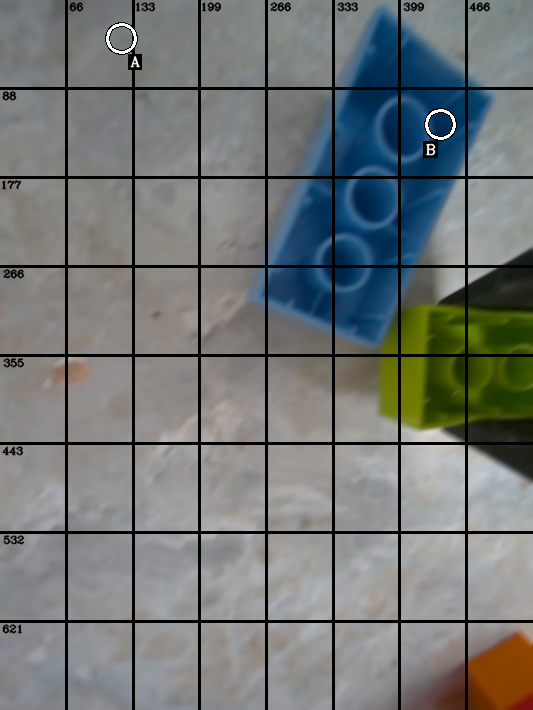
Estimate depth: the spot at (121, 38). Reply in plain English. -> Depth: 7.8 cm.
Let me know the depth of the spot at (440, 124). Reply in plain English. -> Close to 7.5 cm.
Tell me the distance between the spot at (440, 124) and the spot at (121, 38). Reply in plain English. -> approx 7.6 cm
